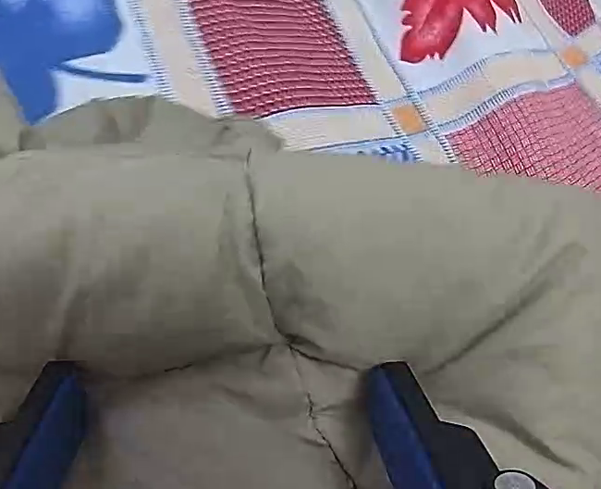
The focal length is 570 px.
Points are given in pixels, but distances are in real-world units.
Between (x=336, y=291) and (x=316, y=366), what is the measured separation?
0.02 metres

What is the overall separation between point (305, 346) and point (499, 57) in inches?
10.92

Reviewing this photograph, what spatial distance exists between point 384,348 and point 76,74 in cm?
19.4

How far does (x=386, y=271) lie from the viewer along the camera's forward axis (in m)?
0.12

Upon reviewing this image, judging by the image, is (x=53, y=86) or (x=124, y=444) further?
(x=53, y=86)

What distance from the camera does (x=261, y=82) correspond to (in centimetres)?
27.8

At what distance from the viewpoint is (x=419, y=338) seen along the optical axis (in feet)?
0.42

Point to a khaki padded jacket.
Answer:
[225,260]

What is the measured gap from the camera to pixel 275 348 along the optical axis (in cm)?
12.4

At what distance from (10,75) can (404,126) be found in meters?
0.20

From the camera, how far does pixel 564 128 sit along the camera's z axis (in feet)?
1.10

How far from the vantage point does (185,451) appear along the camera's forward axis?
0.11 m

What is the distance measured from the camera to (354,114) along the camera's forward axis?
0.30 metres

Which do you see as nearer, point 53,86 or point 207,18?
point 53,86

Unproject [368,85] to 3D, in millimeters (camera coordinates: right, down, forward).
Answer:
(40, -89, 313)

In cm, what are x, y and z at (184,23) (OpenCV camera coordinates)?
(-5.8, -11.4, 27.5)

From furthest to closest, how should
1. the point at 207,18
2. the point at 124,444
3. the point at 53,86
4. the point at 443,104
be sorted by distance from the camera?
the point at 443,104 → the point at 207,18 → the point at 53,86 → the point at 124,444

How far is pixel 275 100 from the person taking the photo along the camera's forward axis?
10.87 inches
